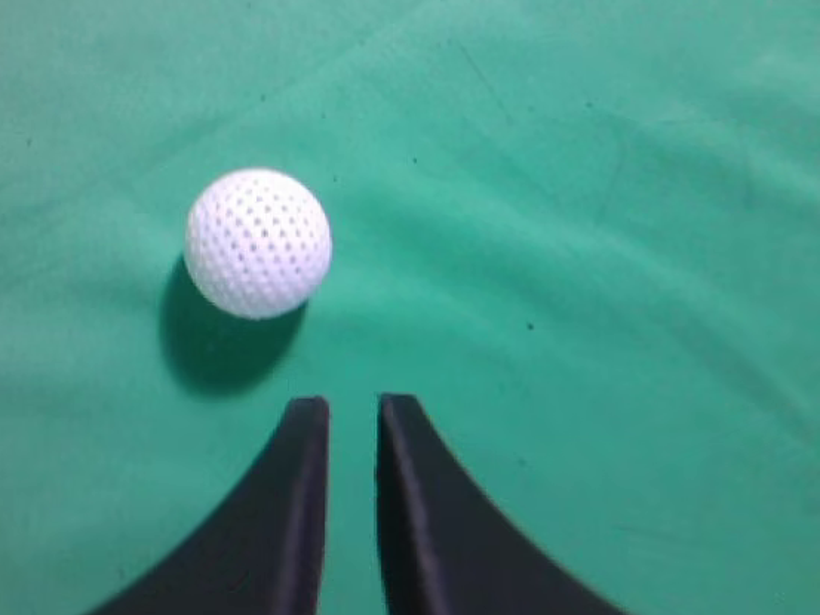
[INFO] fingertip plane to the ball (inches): 2.8
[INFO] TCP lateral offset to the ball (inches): 1.0 to the left
